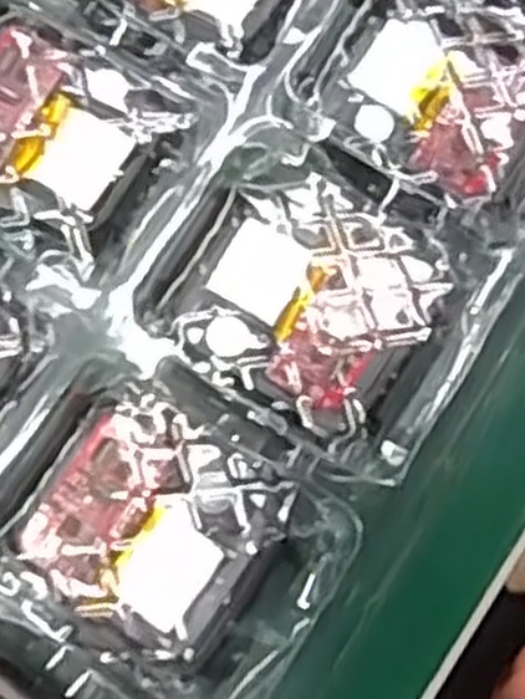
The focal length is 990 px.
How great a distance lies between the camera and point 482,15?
0.193m

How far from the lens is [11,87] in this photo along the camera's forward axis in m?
0.183

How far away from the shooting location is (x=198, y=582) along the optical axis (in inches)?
6.89

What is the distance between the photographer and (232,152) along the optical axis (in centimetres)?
18.1

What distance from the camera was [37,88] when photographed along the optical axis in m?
0.185

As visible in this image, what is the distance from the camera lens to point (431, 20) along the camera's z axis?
0.194 m

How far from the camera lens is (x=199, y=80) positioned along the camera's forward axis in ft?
0.600

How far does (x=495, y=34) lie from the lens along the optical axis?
191 millimetres
